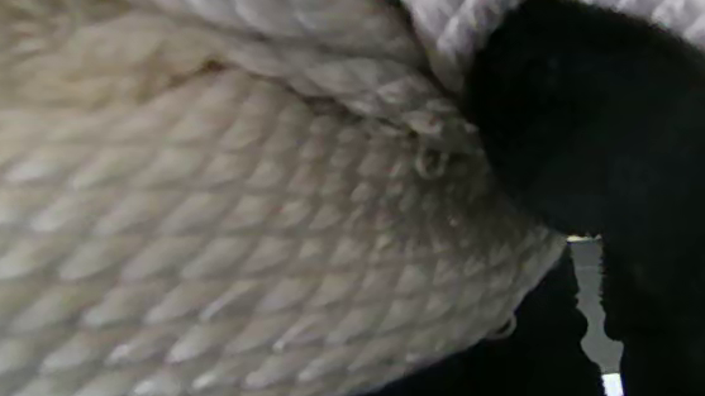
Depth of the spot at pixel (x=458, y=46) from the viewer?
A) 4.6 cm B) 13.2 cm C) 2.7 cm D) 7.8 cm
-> D
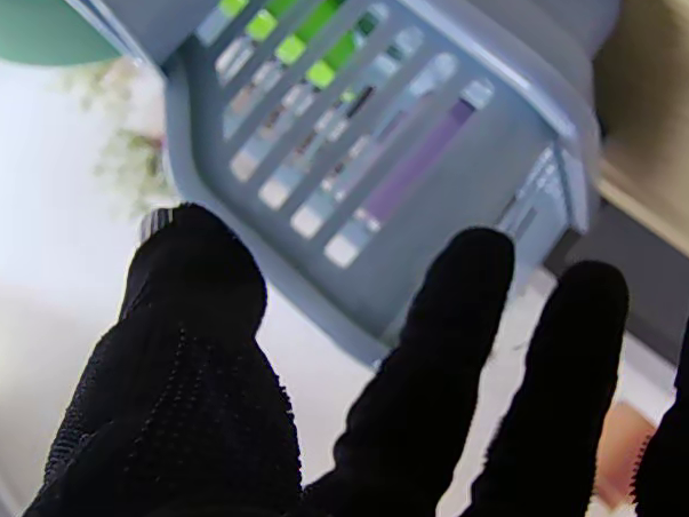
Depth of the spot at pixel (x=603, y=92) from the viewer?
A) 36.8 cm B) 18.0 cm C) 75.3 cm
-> A
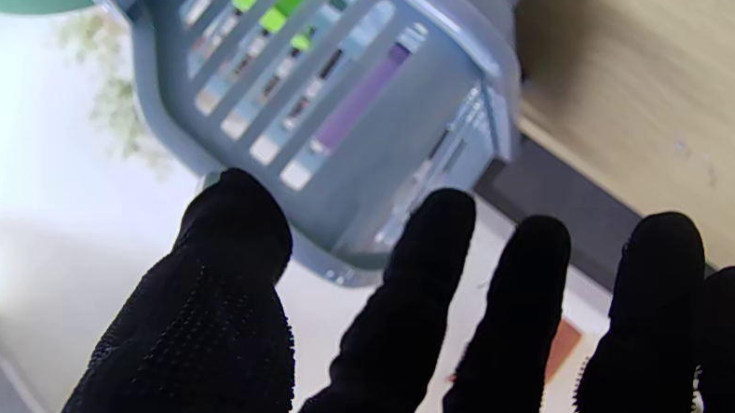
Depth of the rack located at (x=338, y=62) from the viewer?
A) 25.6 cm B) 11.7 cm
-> A
